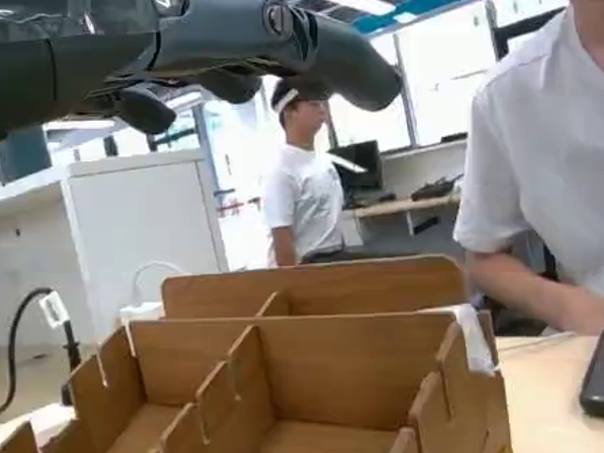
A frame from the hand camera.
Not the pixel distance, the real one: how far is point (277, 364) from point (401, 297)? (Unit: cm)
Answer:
roughly 6.7 centimetres
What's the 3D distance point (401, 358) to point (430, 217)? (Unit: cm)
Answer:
roughly 234.1 centimetres
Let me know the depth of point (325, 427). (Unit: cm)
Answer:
roughly 27.5 centimetres
